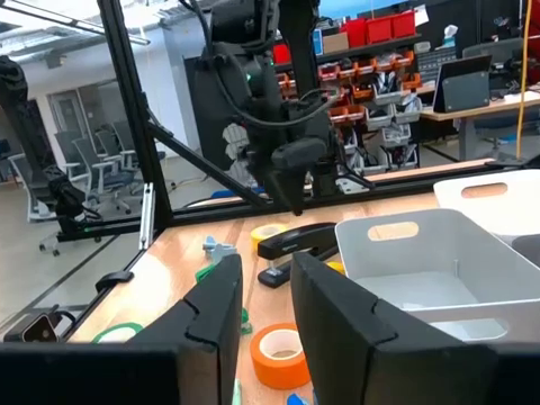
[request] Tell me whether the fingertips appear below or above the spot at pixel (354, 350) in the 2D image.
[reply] above
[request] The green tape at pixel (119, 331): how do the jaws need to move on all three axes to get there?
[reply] 13.6 centimetres to the left; 22.5 centimetres down; 24.2 centimetres forward
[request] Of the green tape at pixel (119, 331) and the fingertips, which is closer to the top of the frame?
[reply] the fingertips
